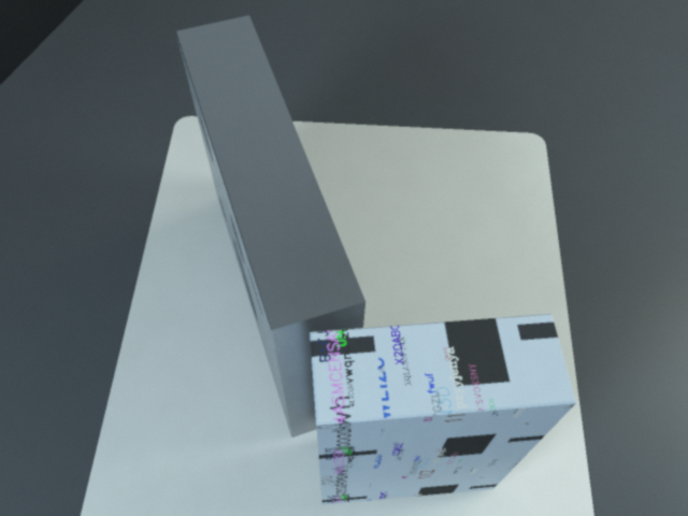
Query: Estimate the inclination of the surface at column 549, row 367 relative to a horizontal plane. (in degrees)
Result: 0
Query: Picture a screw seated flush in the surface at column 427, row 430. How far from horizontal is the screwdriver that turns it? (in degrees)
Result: 0
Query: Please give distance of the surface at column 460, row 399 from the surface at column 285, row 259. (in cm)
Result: 8.9
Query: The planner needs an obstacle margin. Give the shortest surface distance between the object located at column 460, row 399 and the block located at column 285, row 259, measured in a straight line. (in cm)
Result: 0.5
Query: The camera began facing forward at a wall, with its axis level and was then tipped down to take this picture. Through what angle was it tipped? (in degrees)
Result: 59
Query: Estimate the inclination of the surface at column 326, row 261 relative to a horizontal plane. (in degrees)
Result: 0
